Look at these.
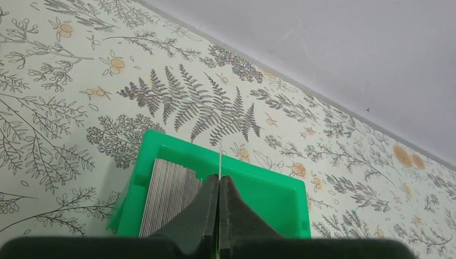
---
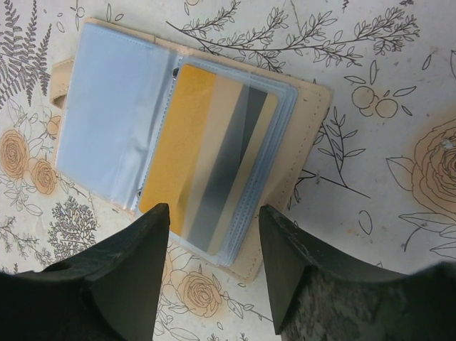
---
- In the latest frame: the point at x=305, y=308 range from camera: 0.074 m
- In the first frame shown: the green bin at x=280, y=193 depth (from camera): 0.210 m
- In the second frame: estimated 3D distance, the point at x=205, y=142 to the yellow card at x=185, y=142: 0.013 m
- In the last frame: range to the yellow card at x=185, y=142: 0.164 m
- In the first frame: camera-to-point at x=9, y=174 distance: 0.201 m
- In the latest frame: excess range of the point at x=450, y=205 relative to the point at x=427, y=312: 0.088 m
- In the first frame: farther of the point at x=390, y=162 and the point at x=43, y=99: the point at x=390, y=162
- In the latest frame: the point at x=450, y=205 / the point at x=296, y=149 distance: 0.065 m
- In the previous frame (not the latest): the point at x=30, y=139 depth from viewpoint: 0.220 m
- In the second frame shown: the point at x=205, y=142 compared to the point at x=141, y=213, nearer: the point at x=205, y=142
